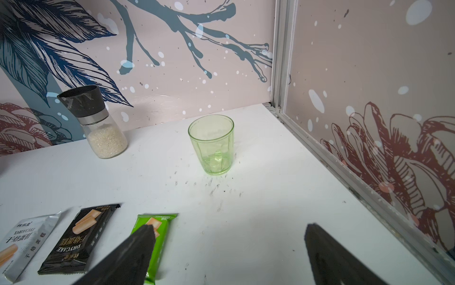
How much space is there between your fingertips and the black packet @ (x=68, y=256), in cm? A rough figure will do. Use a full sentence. The black packet @ (x=68, y=256) lies roughly 22 cm from the fingertips.
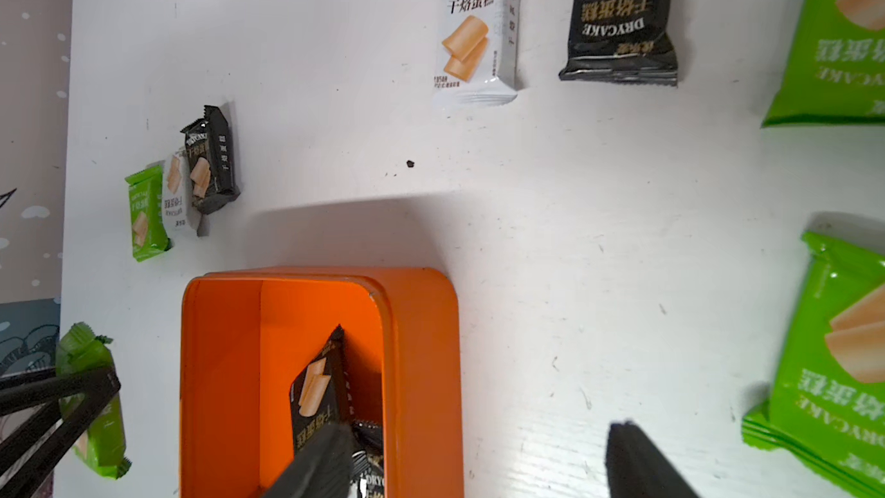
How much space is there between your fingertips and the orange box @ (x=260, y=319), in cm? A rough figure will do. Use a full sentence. The orange box @ (x=260, y=319) lies roughly 30 cm from the fingertips.
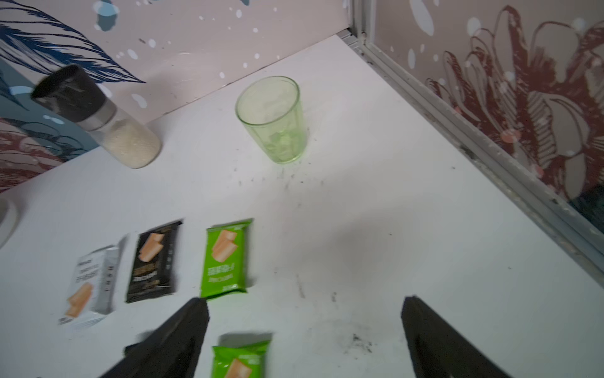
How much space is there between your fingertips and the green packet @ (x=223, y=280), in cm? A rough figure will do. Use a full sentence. The green packet @ (x=223, y=280) lies roughly 14 cm from the fingertips.
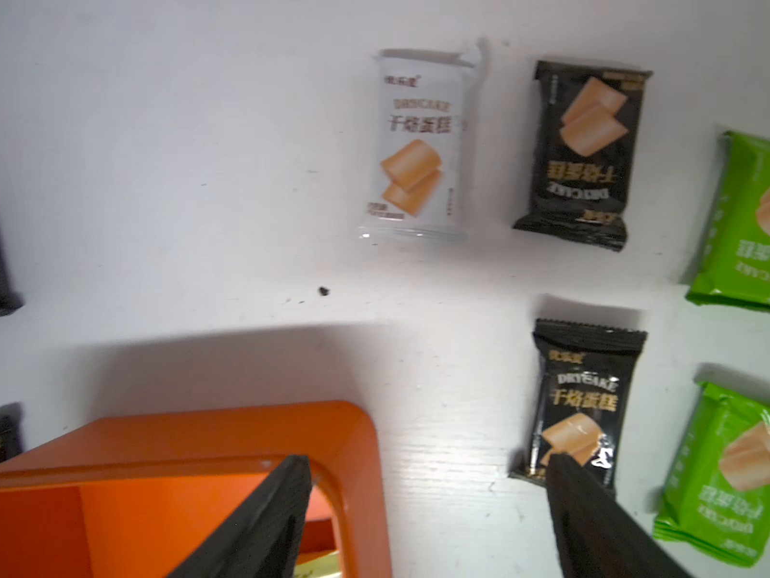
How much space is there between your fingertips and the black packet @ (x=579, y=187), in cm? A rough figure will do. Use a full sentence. The black packet @ (x=579, y=187) lies roughly 13 cm from the fingertips.
